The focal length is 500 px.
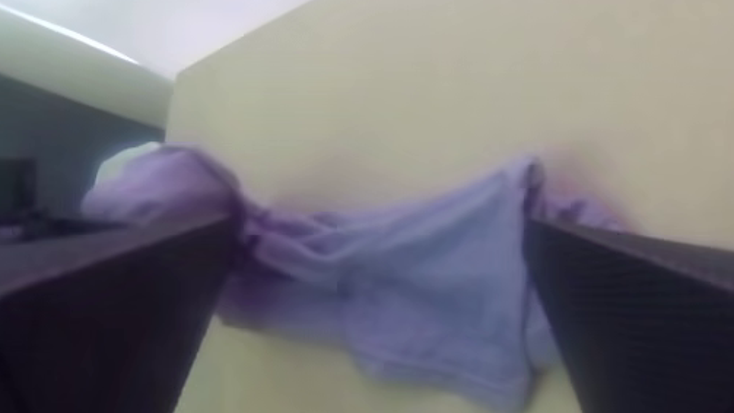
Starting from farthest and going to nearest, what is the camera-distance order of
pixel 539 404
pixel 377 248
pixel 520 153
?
pixel 377 248, pixel 520 153, pixel 539 404

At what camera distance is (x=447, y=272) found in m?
0.372

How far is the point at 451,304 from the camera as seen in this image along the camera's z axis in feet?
1.229

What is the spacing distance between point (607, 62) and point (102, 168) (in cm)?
111.0

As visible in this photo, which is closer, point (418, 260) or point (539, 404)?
point (539, 404)

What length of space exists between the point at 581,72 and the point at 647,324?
31.2cm

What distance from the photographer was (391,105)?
461 millimetres

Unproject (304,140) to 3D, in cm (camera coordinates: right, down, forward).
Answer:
(-6.9, -7.1, 54.4)

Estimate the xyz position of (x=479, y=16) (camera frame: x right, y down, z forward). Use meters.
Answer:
(0.098, -0.163, 0.405)

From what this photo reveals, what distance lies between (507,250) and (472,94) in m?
0.139

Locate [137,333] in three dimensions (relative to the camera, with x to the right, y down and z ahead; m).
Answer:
(-0.036, 0.022, 0.073)

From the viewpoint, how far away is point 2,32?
0.997 metres

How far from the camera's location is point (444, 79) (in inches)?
16.67

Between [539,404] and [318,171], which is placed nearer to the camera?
[539,404]

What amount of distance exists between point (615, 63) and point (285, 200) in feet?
1.198

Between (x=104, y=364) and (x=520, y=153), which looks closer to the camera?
(x=104, y=364)

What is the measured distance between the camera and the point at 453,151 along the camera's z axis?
406 millimetres

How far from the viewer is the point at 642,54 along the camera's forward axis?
0.301 m

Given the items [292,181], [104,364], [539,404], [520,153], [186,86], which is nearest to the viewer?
[104,364]

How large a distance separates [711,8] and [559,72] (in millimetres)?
127

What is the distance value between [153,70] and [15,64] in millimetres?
545

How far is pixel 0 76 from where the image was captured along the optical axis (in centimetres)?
129.9

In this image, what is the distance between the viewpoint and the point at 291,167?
0.552 meters
